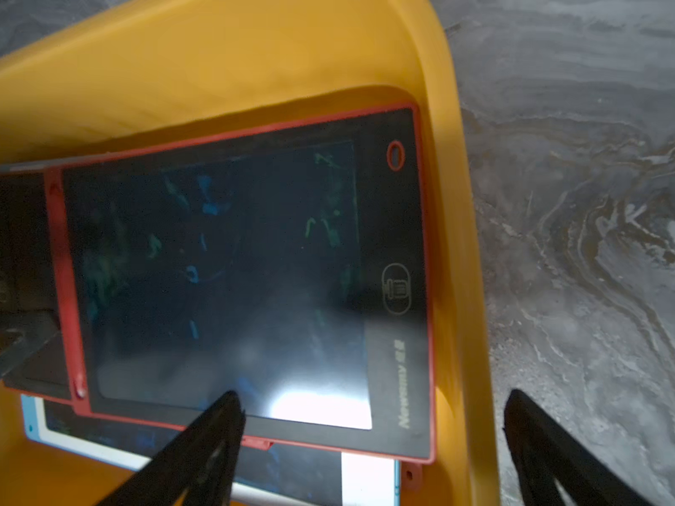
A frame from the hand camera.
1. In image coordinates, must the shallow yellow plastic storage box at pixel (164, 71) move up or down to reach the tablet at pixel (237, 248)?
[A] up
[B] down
[B]
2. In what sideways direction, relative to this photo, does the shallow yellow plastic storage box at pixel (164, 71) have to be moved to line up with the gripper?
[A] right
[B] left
[A]
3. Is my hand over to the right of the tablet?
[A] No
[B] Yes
[B]
